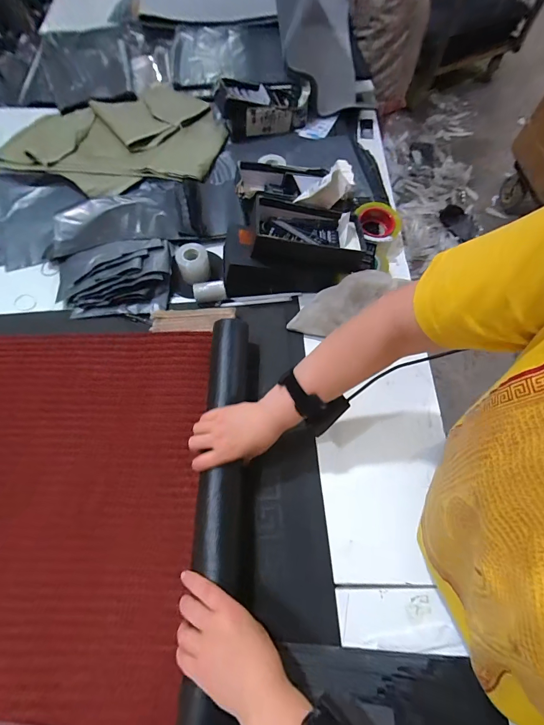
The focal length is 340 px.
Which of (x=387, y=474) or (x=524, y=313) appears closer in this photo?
(x=524, y=313)

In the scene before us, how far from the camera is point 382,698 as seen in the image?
46.0 centimetres

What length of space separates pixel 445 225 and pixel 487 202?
25.4cm

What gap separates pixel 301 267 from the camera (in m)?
0.646

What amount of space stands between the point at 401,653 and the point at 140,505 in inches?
16.81

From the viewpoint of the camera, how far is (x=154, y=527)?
21.58 inches

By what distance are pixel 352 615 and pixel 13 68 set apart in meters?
2.265

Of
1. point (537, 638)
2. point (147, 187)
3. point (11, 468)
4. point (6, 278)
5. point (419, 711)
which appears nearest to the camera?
point (537, 638)

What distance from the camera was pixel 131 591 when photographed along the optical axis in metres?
0.516

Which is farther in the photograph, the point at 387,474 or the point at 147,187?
the point at 147,187

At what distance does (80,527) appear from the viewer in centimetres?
55.0

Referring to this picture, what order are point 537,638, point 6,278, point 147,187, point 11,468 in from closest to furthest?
point 537,638 → point 11,468 → point 6,278 → point 147,187

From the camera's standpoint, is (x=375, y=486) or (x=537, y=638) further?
(x=375, y=486)

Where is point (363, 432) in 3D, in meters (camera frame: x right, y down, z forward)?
(0.159, 0.120, 0.597)

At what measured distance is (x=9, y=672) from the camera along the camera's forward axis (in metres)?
0.461

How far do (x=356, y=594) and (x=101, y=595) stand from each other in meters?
0.371

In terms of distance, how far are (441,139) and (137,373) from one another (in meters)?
2.339

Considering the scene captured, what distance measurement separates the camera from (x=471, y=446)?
0.287m

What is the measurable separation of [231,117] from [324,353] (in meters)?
0.865

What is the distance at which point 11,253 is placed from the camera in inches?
31.01

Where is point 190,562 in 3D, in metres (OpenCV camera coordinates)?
(-0.122, 0.297, 0.527)

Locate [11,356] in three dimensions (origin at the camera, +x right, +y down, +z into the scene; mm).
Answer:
(-499, -14, 649)

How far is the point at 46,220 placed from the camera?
0.798 metres
